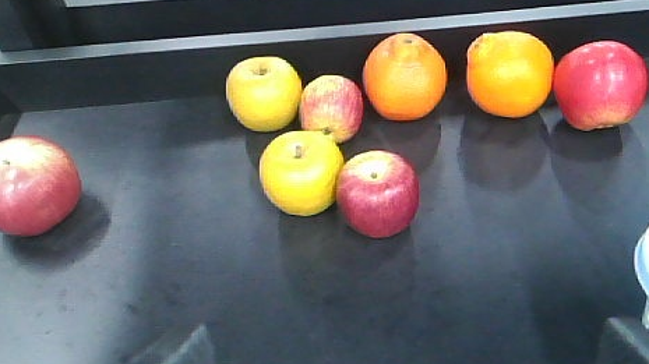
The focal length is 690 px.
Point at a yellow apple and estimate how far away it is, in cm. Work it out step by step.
Pixel: (263, 85)
Endpoints: (264, 56), (264, 131)
Size in pixels = 131 - 56 = 75 px
True size ≈ 8.0 cm
Distance from the camera = focal length · true size / size in pixels = 690 · 8.0 / 75 = 73.6 cm
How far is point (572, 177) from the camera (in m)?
0.690
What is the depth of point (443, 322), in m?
0.580
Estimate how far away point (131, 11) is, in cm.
81.5
